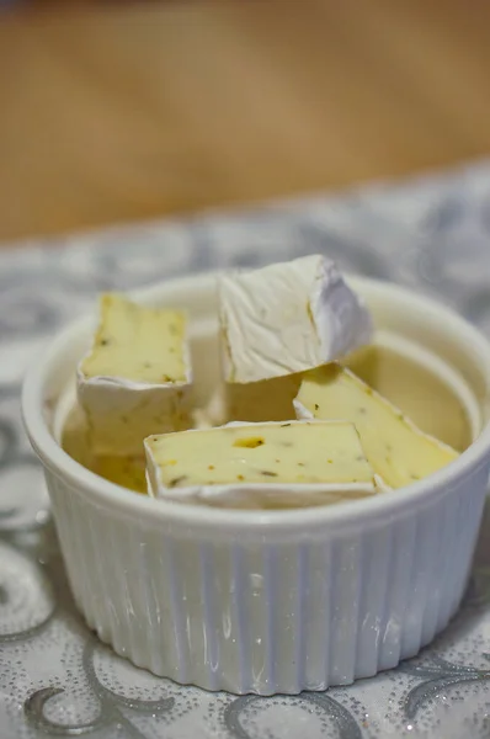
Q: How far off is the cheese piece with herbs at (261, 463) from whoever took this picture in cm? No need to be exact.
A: 28 centimeters
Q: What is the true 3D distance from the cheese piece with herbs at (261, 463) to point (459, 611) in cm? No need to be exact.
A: 6 centimeters
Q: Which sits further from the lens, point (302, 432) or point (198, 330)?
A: Point (198, 330)
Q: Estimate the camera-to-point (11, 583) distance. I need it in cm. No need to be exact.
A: 32 centimeters
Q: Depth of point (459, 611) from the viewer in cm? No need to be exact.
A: 31 centimeters
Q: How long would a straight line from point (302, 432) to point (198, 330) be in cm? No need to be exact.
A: 7 centimeters
